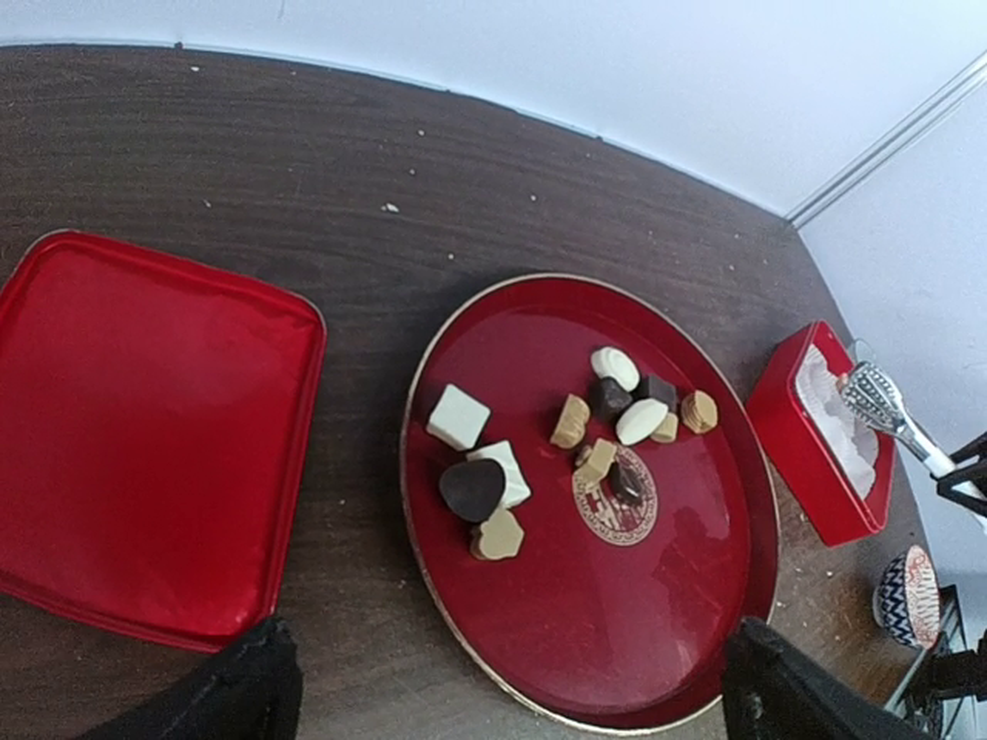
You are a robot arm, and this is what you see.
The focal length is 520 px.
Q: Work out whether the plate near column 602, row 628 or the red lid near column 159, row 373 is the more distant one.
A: the plate
